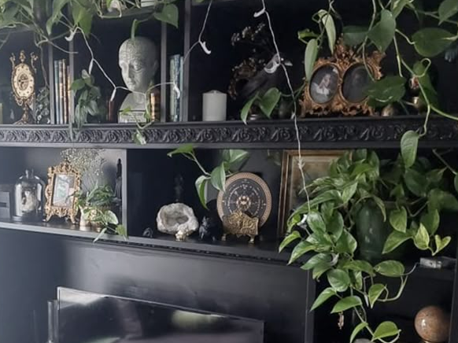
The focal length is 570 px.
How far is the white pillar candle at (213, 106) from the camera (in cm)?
177.9
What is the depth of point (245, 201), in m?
1.907
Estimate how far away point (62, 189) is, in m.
2.266
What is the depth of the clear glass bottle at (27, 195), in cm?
234.2
